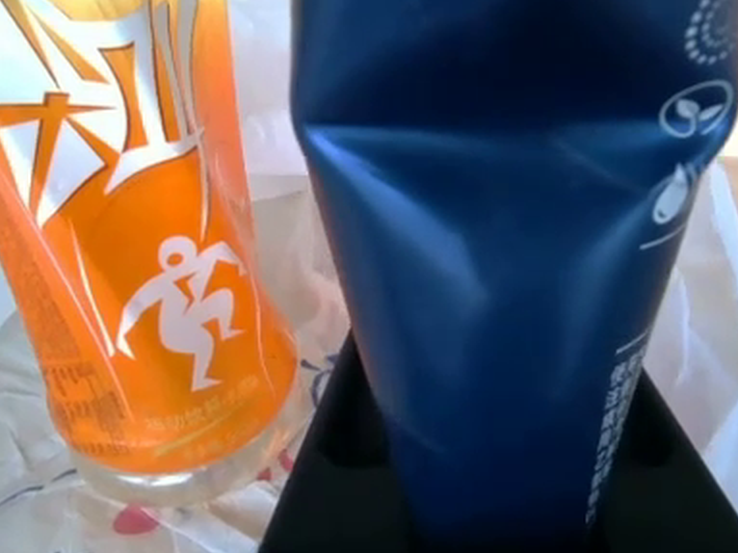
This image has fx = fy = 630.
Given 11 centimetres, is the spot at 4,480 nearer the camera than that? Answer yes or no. no
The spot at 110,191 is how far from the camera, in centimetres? 13.3 centimetres
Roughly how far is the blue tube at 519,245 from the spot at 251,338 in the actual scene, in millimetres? 135 millimetres
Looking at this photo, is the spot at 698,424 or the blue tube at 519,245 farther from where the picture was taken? the spot at 698,424
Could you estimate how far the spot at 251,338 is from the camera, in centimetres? 17.3 centimetres
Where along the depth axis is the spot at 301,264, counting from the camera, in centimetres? 25.1 centimetres
